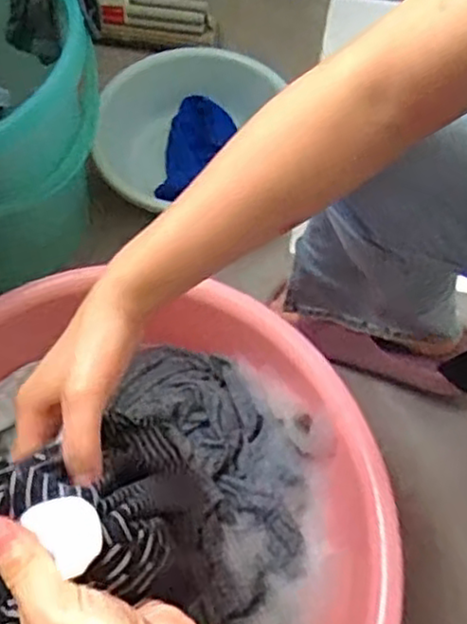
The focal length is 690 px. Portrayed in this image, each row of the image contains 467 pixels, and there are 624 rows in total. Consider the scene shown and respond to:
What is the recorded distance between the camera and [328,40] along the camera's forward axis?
3.924 ft

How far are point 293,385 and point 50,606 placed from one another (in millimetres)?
458

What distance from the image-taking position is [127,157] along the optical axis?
3.498ft

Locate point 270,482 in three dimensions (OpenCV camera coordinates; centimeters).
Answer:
(3.3, 16.3, 72.9)

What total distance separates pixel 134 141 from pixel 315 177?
28.65 inches

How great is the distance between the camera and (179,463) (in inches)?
27.00

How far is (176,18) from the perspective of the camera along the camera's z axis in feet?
3.611

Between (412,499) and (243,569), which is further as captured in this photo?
(412,499)

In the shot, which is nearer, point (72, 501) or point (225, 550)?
point (72, 501)

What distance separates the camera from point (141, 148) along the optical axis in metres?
1.073

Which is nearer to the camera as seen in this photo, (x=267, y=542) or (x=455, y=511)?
(x=267, y=542)

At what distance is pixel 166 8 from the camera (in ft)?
3.653

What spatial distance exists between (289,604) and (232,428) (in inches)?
6.39

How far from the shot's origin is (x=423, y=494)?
839mm

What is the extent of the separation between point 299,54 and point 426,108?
956mm

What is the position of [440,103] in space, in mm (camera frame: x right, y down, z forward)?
(106, -108, 353)

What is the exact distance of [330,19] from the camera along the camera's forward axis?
1.217 metres

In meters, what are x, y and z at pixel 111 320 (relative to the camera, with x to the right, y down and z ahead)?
(-0.068, 0.004, 0.379)

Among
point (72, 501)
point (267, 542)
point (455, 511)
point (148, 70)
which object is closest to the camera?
point (72, 501)

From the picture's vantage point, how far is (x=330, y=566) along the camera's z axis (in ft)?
2.281

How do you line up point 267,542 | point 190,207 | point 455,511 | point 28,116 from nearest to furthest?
point 190,207
point 28,116
point 267,542
point 455,511

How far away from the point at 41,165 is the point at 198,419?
31.3 cm

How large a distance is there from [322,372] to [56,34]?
1.560ft
